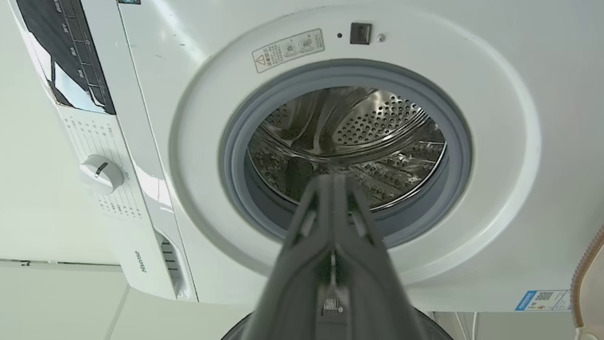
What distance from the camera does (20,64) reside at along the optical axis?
1017mm

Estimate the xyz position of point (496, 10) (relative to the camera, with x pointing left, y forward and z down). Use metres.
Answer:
(-0.188, 0.369, -0.155)

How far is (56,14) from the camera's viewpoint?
407 mm

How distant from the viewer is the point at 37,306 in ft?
4.62

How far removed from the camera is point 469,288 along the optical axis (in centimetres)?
66.3

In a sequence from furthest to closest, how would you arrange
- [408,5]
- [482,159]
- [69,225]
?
1. [69,225]
2. [482,159]
3. [408,5]

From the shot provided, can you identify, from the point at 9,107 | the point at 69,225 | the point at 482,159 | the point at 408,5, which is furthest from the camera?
the point at 69,225

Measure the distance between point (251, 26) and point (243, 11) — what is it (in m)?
0.02

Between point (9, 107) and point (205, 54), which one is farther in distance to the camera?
point (9, 107)

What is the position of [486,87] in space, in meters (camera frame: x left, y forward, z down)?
(-0.211, 0.440, -0.095)

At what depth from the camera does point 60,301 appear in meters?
1.42

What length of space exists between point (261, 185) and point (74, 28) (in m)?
0.32

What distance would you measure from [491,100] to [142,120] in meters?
0.41

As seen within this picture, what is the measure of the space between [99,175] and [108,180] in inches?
0.50

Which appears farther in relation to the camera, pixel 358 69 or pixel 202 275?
pixel 202 275

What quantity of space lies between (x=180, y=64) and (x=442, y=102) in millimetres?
298

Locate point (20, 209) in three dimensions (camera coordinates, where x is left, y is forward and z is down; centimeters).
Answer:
(95.1, 137.1, 13.1)

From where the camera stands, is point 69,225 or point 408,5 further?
point 69,225

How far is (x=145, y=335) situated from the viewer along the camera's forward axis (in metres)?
1.31

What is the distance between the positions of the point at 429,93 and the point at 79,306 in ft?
4.72

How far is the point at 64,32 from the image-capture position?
1.369 ft

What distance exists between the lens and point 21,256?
1.54 m

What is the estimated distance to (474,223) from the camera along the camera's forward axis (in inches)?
22.90
